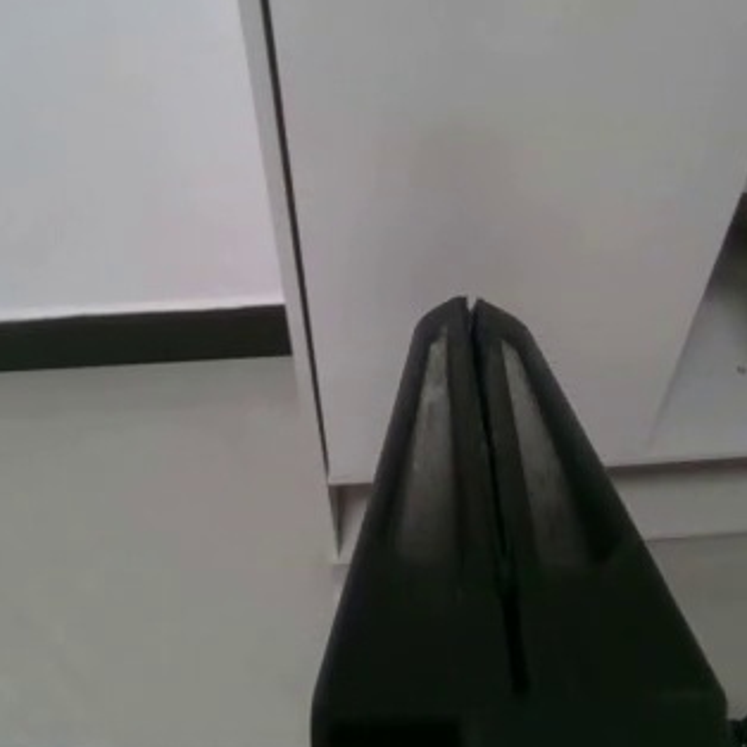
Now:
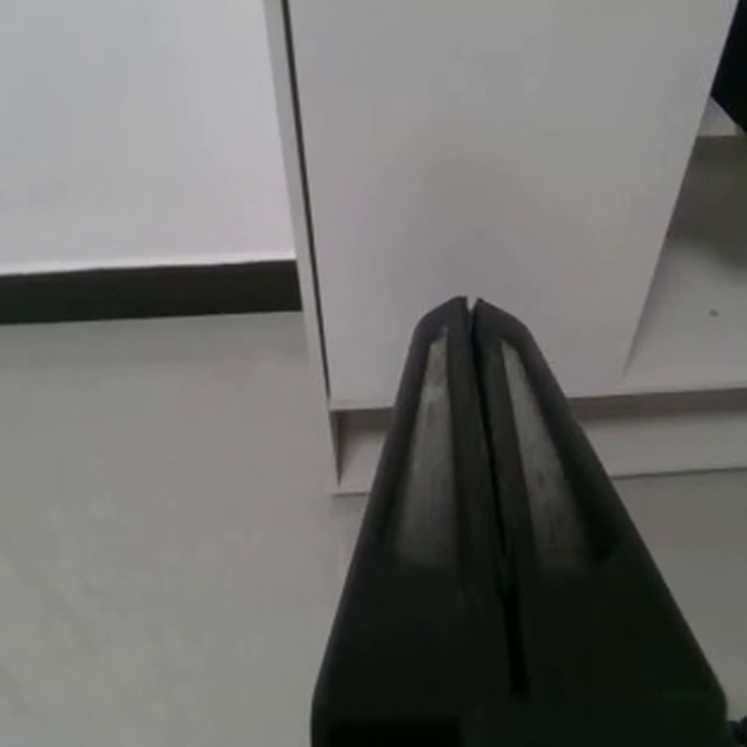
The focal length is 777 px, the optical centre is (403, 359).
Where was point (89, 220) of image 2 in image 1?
[69, 265]
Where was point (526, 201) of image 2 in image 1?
[544, 275]
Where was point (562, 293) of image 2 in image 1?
[581, 368]
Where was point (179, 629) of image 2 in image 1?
[165, 718]
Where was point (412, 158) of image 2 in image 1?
[415, 233]
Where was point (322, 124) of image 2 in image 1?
[312, 200]
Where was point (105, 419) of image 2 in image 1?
[88, 479]
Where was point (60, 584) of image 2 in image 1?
[37, 665]
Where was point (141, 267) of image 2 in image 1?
[126, 314]
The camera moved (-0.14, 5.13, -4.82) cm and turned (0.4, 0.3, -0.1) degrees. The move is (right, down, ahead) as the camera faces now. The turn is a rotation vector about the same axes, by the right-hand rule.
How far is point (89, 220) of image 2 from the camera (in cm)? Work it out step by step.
In image 1: (69, 265)
Lens distortion: small
With the camera's turn undone = (69, 265) rotated by (-0.4, -0.3, 0.1) degrees = (65, 270)
Parallax in y = 270 - 220 = 50 px
Pixels from centre = 270 - 359 = -89 px
Depth = (focal length * move down - pixels from centre * move ahead) / parallax = (777 * 5.13 - (-89) * (-4.82)) / 50 = (3986.01 - 428.98) / 50 = 3557.03 / 50 = 71.1 cm
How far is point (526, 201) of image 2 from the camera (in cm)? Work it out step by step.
In image 1: (544, 275)
Lens distortion: small
With the camera's turn undone = (544, 275) rotated by (-0.4, -0.3, 0.1) degrees = (540, 281)
Parallax in y = 281 - 201 = 80 px
Pixels from centre = 281 - 359 = -78 px
Depth = (focal length * move down - pixels from centre * move ahead) / parallax = (777 * 5.13 - (-78) * (-4.82)) / 80 = (3986.01 - 375.96) / 80 = 3610.05 / 80 = 45.1 cm
